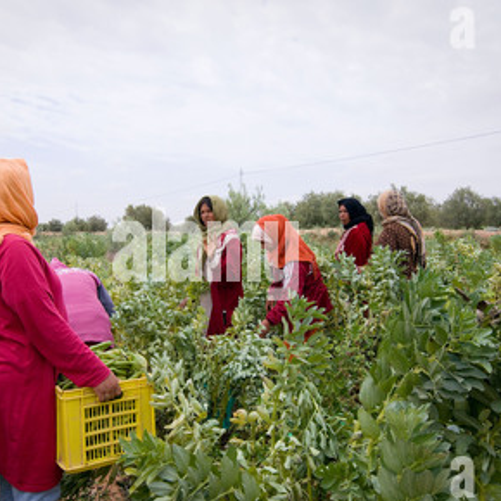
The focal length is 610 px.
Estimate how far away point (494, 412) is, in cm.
178.0
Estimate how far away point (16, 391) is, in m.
2.069
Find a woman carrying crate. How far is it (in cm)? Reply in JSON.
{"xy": [14, 342], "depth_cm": 209.9}
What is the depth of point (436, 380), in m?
1.715
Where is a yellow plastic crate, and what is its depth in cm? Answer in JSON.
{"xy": [101, 424], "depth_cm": 212.5}
